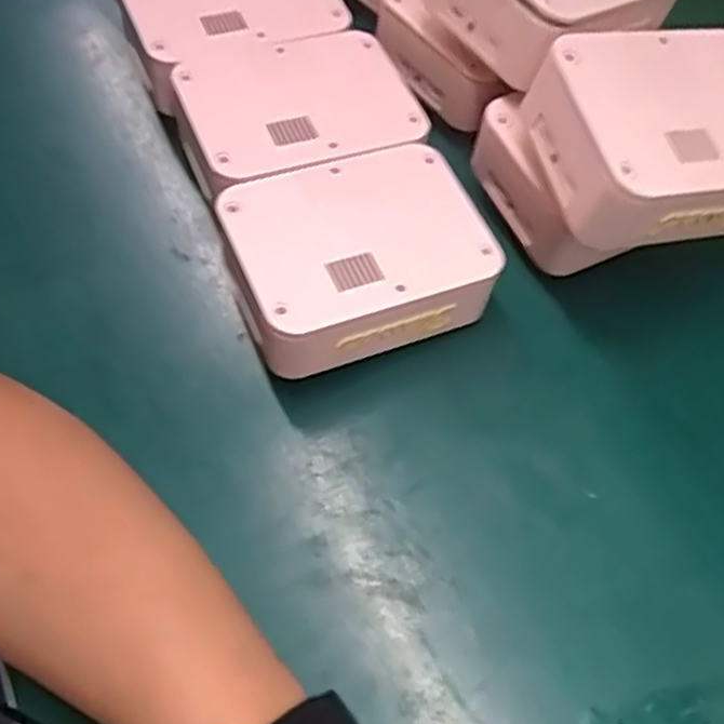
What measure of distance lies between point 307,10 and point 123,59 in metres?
0.131

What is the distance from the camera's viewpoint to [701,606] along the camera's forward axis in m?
0.362

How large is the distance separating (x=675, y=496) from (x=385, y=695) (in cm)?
17.0

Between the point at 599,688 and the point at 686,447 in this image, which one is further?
the point at 686,447

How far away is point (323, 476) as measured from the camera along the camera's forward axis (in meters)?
0.399

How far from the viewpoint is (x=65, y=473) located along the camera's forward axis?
32.7 centimetres

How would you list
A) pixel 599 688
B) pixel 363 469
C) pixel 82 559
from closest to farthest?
pixel 82 559, pixel 599 688, pixel 363 469

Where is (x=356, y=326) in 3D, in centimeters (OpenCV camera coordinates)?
(-0.3, -1.7, 38.3)

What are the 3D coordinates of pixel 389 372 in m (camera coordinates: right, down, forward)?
(0.015, 0.006, 0.427)

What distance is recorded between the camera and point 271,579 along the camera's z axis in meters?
0.375

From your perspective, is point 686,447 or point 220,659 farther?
point 686,447

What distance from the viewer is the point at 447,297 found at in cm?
39.8

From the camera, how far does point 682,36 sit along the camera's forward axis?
390 mm

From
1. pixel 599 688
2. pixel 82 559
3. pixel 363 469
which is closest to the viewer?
pixel 82 559

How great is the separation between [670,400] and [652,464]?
0.131ft

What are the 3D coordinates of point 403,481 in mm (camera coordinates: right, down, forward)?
(21, 59, 392)

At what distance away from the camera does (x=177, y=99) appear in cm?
47.3

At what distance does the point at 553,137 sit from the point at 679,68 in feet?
0.229

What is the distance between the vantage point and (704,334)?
17.00 inches

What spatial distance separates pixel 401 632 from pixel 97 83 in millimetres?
403

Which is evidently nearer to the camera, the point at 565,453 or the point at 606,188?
the point at 606,188

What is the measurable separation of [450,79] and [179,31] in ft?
0.535

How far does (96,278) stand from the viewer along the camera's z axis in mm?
496
